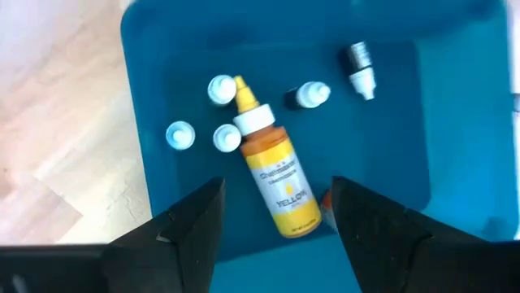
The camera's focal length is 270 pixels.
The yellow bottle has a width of 0.034 m.
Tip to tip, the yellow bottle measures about 0.122 m.
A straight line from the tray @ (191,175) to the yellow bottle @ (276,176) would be 0.067 m long.
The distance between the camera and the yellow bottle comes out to 0.185 m.
